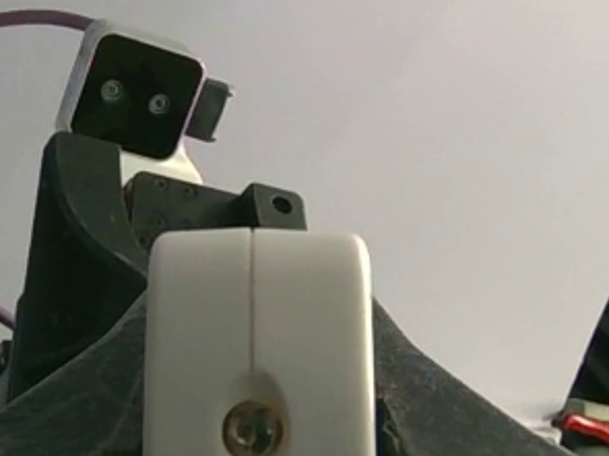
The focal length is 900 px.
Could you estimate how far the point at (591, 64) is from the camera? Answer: 32.1 in
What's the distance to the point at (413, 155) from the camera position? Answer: 32.3 in
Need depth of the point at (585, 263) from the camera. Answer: 37.3 in
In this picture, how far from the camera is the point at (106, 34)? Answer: 12.3 in
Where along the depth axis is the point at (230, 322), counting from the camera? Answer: 3.2 in
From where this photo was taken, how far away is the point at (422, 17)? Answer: 29.4 in
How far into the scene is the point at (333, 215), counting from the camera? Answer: 32.9 in
